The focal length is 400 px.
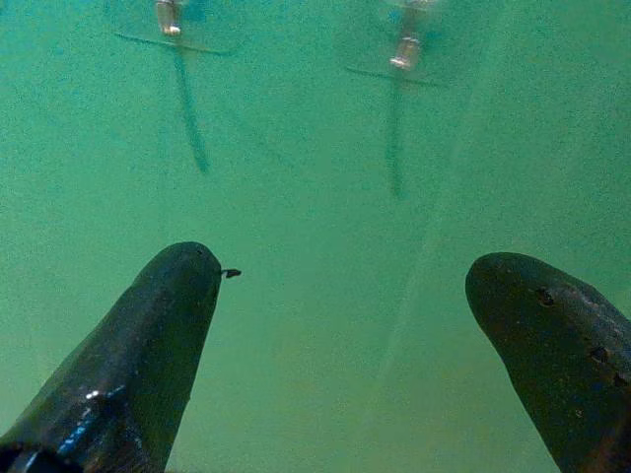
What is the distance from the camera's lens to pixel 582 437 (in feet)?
0.217

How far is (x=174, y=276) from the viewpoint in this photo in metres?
0.077

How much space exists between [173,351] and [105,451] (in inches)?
0.70

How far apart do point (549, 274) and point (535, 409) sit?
0.087ft

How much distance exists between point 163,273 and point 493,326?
0.072 meters

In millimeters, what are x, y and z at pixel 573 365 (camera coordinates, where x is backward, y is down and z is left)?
(-68, 23, -44)

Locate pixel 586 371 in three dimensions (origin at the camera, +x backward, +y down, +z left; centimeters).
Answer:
(-6.5, 2.3, -4.4)

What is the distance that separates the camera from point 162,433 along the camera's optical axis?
0.225 ft

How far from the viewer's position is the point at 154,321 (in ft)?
0.213

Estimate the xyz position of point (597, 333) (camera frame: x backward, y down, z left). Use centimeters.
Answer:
(-6.5, 1.7, -4.6)

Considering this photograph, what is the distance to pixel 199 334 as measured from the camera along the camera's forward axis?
8.3cm

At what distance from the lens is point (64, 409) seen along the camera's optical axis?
2.10 inches

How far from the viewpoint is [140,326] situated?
0.063 metres

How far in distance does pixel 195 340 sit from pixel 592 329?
72 millimetres

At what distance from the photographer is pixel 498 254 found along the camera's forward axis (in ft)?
0.307

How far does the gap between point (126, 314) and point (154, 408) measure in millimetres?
16

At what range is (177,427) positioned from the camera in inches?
2.99
